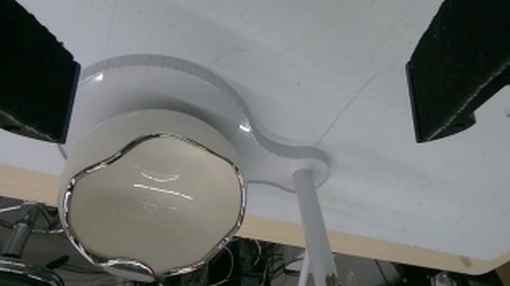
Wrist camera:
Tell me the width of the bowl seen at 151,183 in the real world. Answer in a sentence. The real-world width of the bowl seen at 151,183 is close to 126 mm.
